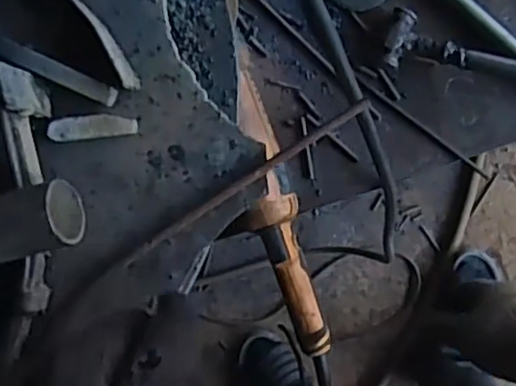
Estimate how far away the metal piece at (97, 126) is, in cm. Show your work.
Edge pixels: (46, 132), (138, 122)
True size ~ 4.9 cm
Size in pixels = sqrt((138 - 46)**2 + (132 - 122)**2) = 93 px
Focal length ~ 640 px
Distance from the camera = focal length * true size / size in pixels = 640 * 4.9 / 93 = 33.7 cm
